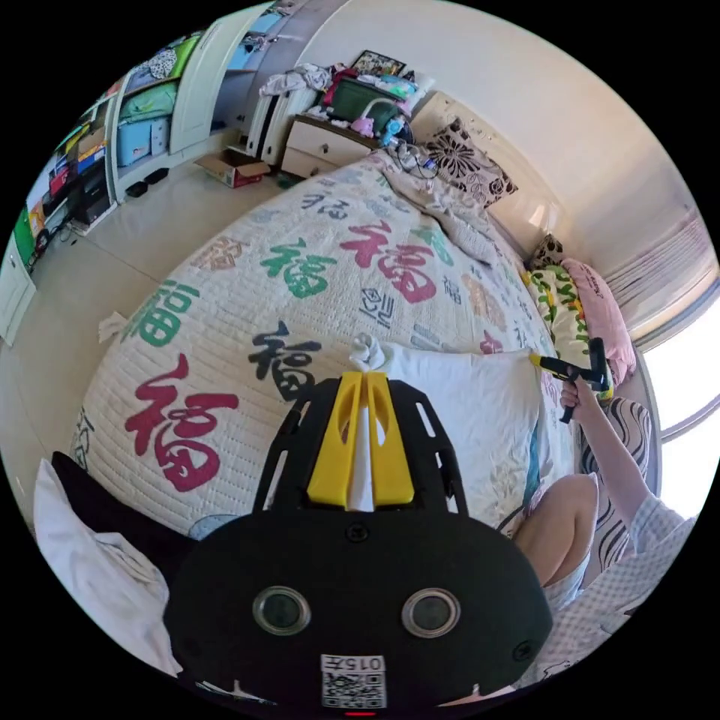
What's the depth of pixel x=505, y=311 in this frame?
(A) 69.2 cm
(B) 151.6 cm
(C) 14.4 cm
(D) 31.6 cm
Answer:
A
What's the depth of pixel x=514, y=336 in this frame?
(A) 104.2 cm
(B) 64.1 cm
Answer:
B
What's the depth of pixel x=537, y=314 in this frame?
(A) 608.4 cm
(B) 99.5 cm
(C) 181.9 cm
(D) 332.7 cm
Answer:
B
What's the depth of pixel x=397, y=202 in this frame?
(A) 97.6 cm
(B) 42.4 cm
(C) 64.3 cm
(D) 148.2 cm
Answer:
C
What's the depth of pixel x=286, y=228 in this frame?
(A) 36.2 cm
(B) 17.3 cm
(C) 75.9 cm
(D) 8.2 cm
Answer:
A
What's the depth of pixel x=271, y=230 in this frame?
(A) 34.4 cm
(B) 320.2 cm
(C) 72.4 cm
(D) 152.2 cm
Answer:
A
